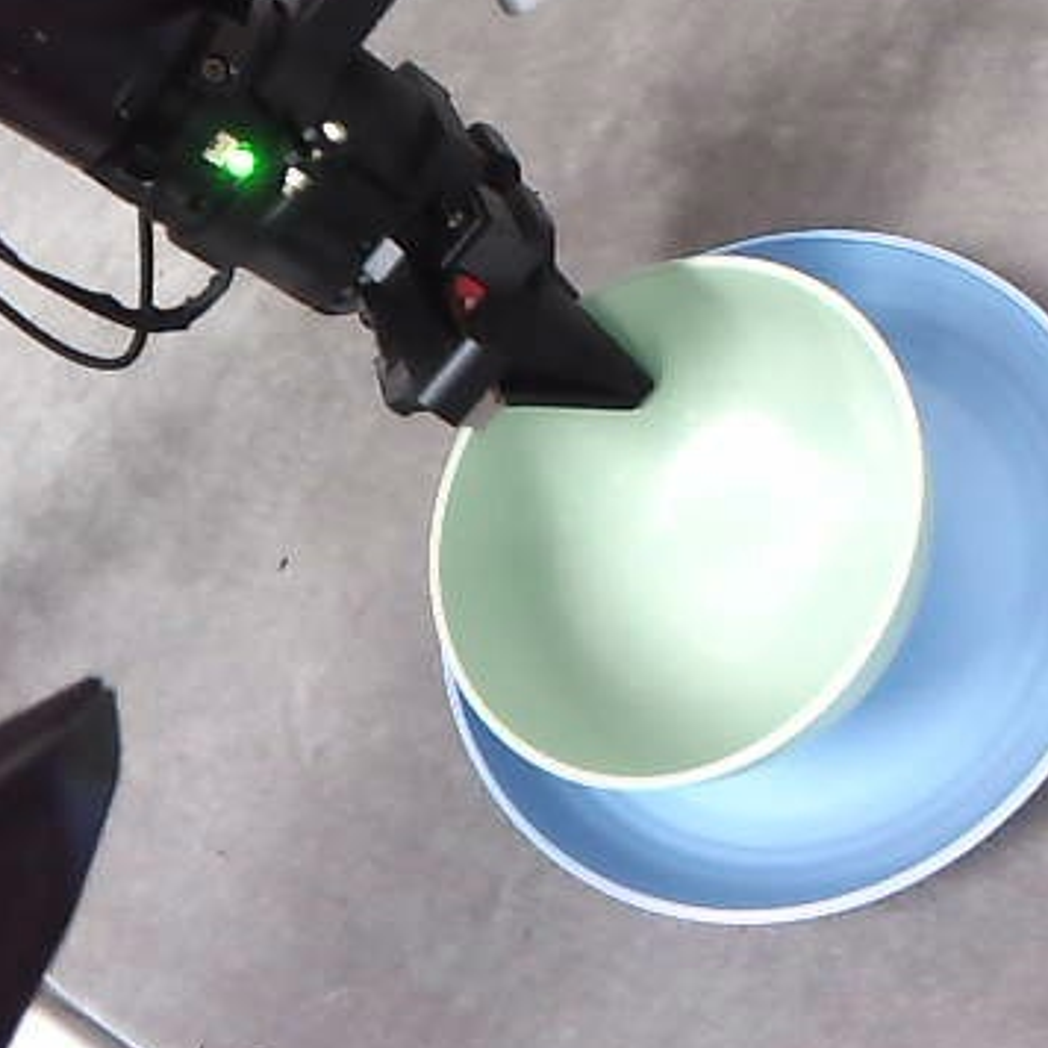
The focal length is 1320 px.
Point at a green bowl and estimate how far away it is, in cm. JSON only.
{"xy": [678, 581], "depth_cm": 38.0}
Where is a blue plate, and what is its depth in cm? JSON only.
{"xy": [899, 787], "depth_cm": 33.3}
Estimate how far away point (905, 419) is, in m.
0.317
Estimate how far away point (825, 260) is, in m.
0.396
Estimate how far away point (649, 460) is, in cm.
39.2
